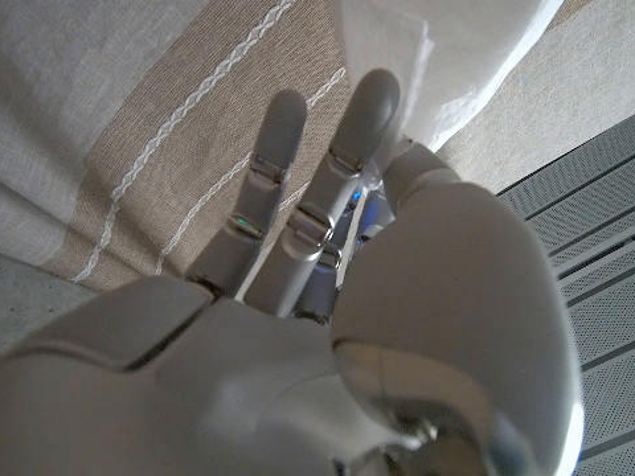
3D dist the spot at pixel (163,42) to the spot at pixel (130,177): 19.5 cm
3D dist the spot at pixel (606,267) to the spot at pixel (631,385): 38.3 cm
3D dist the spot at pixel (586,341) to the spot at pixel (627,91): 77.1 cm
